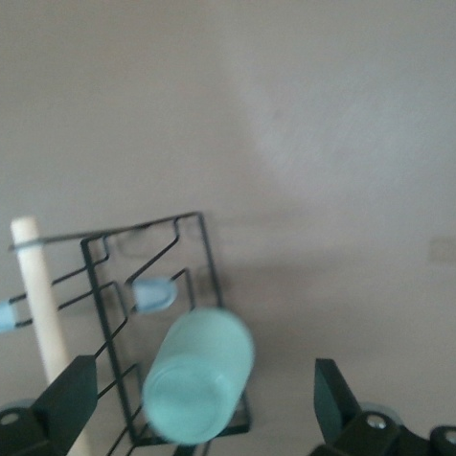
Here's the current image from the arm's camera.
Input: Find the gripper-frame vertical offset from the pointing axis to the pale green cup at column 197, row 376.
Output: down by 33 mm
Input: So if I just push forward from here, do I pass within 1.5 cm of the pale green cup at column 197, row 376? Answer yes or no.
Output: no
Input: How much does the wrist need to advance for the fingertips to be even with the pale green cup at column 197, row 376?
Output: 52 mm
